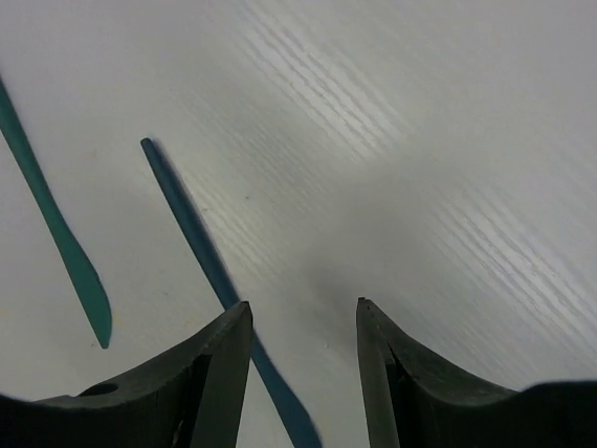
Question: In the camera's view, should the gripper head right or left to get from the dark blue knife at pixel (x=206, y=256) to the teal knife at pixel (x=44, y=209)?
Answer: Left

Question: From the wrist camera's view, if the gripper slides left, is it moving toward or away from the teal knife at pixel (x=44, y=209)?
Answer: Toward

Question: If you stood opposite the camera facing the lens, which side is the dark blue knife at pixel (x=206, y=256) on, left or right?
Answer: Right

